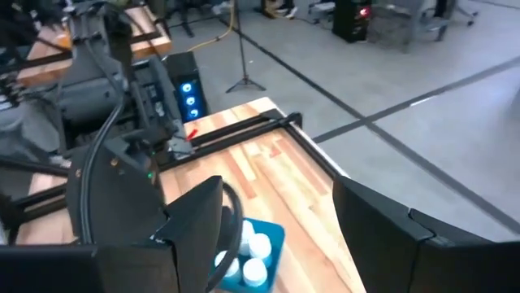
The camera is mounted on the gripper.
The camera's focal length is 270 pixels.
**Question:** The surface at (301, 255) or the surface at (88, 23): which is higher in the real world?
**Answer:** The surface at (88, 23)

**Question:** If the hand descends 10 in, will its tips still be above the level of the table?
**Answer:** Yes

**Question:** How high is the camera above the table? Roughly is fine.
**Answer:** About 20 in

